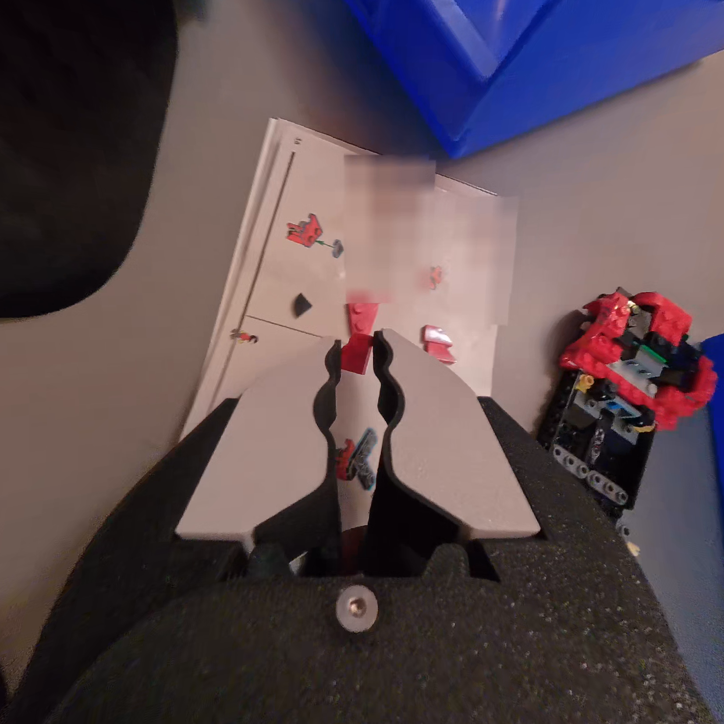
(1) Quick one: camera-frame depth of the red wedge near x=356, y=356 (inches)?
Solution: 5.8
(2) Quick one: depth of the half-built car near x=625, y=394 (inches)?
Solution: 6.9
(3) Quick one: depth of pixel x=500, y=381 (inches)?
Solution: 7.0
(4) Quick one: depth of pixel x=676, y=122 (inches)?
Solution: 9.7
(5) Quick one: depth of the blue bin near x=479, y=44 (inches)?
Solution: 5.3
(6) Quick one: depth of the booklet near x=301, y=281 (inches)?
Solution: 6.4
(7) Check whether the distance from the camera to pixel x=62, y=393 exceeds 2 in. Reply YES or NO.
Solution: YES
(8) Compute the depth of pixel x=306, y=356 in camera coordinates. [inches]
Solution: 4.4
